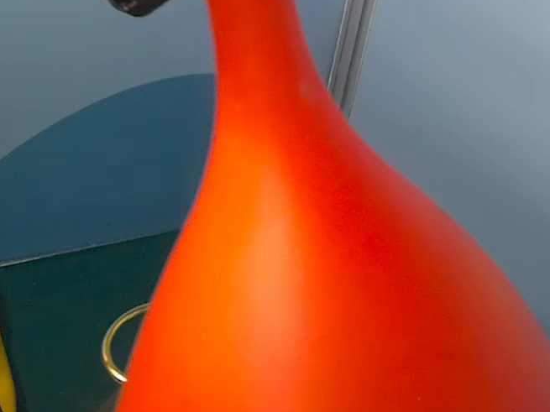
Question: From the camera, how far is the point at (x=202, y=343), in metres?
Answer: 0.071 m

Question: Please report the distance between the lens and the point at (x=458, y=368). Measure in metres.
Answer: 0.067 m

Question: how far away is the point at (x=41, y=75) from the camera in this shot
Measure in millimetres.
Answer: 710 mm

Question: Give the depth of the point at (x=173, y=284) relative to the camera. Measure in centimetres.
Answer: 7.7 cm

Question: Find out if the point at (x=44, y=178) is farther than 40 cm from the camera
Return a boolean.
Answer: true

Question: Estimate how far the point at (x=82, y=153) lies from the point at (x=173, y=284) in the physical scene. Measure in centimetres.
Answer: 75.6 cm

